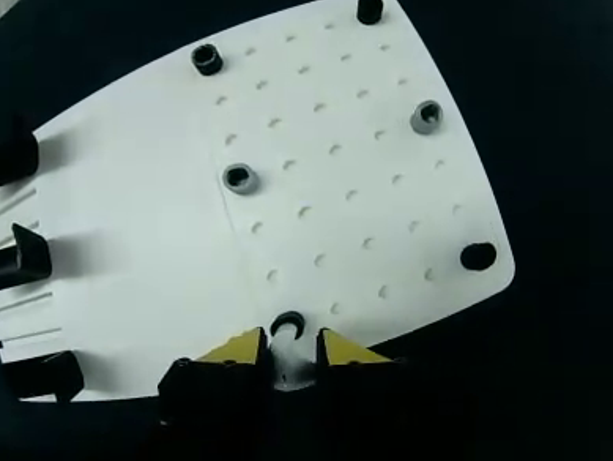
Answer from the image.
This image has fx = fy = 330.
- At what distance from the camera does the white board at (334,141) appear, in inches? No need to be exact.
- About 5in from the camera.
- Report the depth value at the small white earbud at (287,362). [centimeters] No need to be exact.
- 13cm from the camera.
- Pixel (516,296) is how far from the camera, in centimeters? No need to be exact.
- It's 13cm away.
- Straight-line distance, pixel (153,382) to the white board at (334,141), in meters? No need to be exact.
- That's roughly 0.14m.
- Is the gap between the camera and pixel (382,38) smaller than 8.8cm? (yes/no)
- no
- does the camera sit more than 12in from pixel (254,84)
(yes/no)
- no
